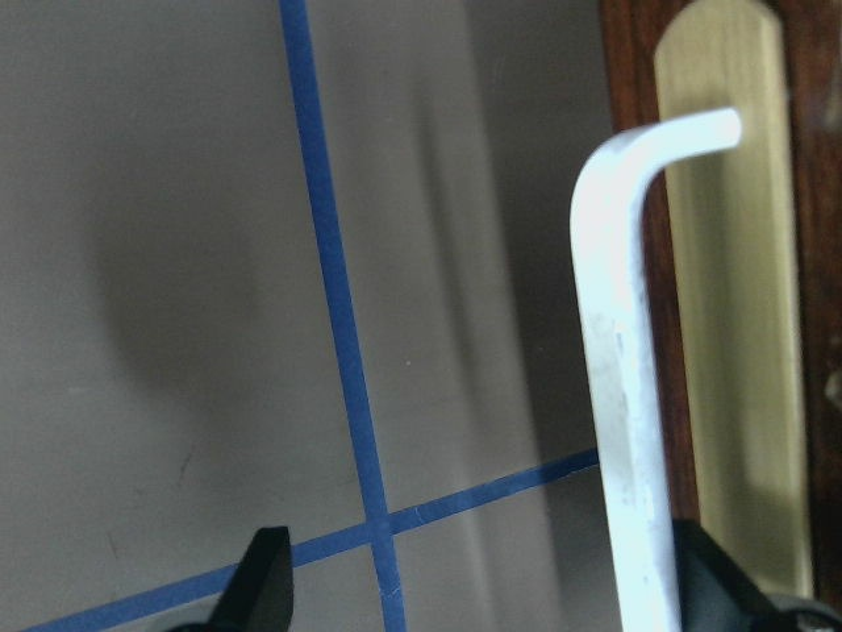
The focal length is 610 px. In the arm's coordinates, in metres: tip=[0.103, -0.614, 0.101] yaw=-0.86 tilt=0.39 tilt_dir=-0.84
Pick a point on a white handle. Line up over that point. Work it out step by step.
White handle: at (619, 369)
Going straight down, the gripper lands at: (361, 431)
Error right in the image ≈ 0.016 m
Error up in the image ≈ 0.049 m
Image right, in the arm's axes = (cos(yaw), sin(yaw)) = (cos(-0.86), sin(-0.86)) = (0.652, -0.758)
Image up, in the arm's axes = (-sin(yaw), cos(yaw)) = (0.758, 0.652)
Move = error right × image right + error up × image up = 0.016 × (0.652, -0.758) + 0.049 × (0.758, 0.652) = (0.048, 0.020) m
New position = tip + move = (0.103, -0.614) + (0.048, 0.020) = (0.151, -0.594) m
Distance to move = √(0.048² + 0.020²) = 0.052 m
Lined up before moving (within 0.02 m)? 0.052 ≥ 0.02, so no
